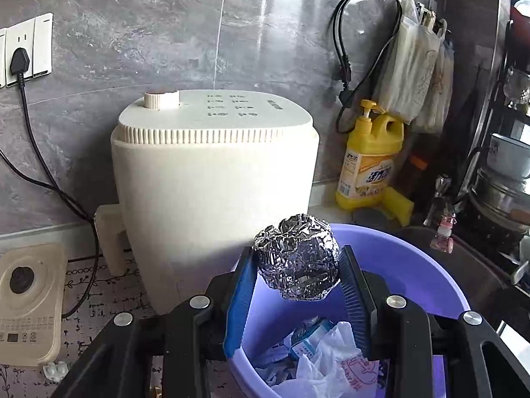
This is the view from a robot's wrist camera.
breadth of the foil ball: 4 cm
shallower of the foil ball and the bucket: the foil ball
